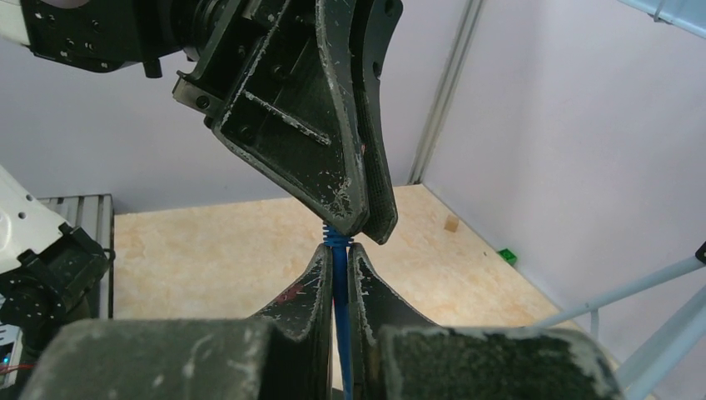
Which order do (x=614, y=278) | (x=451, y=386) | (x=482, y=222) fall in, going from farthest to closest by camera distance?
(x=482, y=222) → (x=614, y=278) → (x=451, y=386)

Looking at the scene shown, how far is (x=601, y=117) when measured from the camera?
61.1cm

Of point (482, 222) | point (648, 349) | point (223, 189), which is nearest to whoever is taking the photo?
point (648, 349)

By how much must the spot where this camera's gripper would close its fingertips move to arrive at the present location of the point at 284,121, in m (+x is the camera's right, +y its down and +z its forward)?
(-0.025, -0.054, 0.002)

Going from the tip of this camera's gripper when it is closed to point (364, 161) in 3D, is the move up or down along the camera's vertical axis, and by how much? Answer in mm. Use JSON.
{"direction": "up", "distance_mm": 36}

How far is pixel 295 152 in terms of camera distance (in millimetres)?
145

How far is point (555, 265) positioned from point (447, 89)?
465mm

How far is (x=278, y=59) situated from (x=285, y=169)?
47 millimetres

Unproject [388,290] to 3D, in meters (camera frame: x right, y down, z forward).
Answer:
(0.009, 0.023, 0.096)

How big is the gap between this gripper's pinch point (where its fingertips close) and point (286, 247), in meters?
0.524

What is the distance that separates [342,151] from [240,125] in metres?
0.052

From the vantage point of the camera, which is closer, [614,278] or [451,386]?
[451,386]

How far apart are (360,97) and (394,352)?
131mm

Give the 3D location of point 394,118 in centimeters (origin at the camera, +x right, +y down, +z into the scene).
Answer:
(10.0, -20.4, 87.9)

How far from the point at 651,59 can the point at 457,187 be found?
448 millimetres

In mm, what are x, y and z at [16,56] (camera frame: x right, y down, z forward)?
(-473, -205, 500)

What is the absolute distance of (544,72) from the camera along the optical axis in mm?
685

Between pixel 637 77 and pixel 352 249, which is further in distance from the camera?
pixel 637 77

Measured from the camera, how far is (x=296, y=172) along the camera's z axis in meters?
0.143

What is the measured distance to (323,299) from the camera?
9.0cm

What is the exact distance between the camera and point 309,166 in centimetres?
14.0

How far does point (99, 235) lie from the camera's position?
584mm

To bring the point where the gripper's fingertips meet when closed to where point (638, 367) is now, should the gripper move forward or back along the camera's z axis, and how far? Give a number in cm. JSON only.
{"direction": "forward", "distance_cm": 25.0}

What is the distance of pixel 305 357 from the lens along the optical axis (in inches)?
1.75

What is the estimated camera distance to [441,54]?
0.833m

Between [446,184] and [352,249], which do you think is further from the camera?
[446,184]

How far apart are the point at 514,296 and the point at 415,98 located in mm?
496
